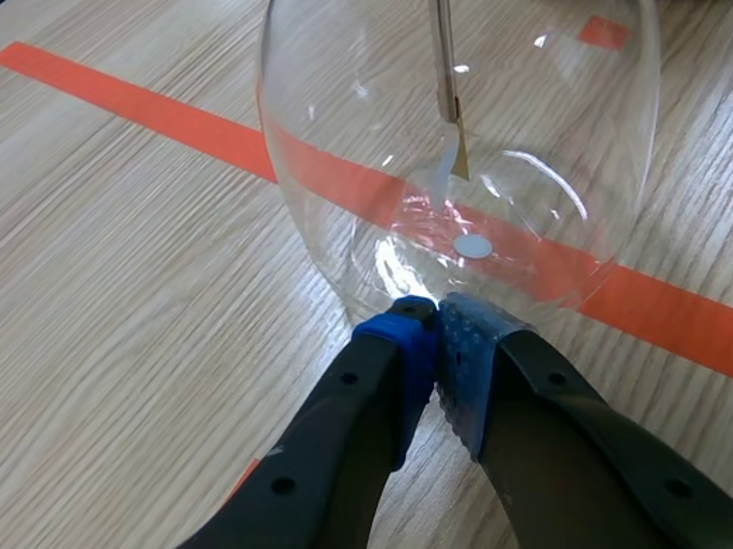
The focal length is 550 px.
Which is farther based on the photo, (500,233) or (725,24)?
(725,24)

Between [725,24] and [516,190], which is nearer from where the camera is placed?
[516,190]

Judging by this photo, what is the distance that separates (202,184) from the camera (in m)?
0.225

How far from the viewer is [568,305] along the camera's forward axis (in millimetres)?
154

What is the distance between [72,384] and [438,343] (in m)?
0.131

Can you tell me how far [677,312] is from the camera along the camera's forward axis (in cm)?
14.4

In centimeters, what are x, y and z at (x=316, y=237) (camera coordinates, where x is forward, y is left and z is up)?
(19.1, 1.7, 1.2)

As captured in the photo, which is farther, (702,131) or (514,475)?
(702,131)

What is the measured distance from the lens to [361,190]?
0.642 ft

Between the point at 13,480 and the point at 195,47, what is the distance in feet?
0.709

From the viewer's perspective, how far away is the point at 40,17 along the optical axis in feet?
1.173

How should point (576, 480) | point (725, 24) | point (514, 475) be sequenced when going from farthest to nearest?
point (725, 24) > point (514, 475) > point (576, 480)

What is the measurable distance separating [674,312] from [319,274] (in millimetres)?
107

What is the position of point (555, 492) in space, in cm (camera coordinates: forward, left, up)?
(8.0, -2.8, -3.3)

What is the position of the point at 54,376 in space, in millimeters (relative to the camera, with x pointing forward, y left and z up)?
(188, 105, -35)

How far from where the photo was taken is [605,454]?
68 millimetres

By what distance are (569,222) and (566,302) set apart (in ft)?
0.094

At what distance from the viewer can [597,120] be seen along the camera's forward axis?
0.621ft

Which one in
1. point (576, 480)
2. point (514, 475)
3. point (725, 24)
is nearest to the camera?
point (576, 480)

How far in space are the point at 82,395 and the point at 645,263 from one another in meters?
0.179

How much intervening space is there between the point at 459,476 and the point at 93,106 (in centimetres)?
25.2

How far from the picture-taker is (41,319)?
0.674ft

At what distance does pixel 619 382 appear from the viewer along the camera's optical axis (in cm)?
13.8
